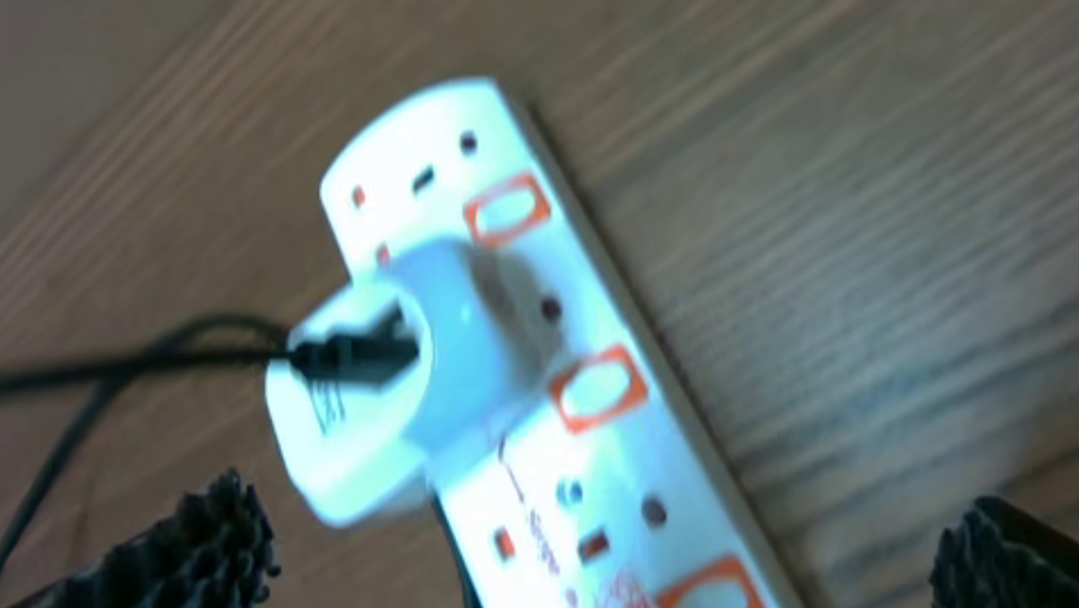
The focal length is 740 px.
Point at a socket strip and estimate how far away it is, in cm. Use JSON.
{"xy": [624, 570], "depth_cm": 16.5}
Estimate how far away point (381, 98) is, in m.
0.257
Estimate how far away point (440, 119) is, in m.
0.209
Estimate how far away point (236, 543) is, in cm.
8.4
